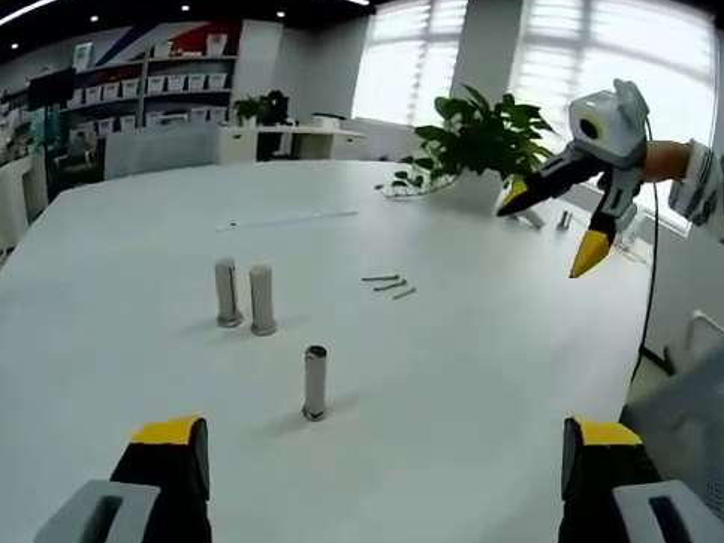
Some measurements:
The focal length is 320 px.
Measured from the camera, point (313, 250) is 0.465 meters away.
Seen from the camera, of point (528, 124) and point (596, 112) the further one is point (528, 124).
Given point (379, 171) and point (121, 356), the farther one from the lens is point (379, 171).
Comparing point (347, 39) and point (557, 69), the more distant object is point (347, 39).
Point (596, 112) and point (313, 250) are 0.401 meters apart.
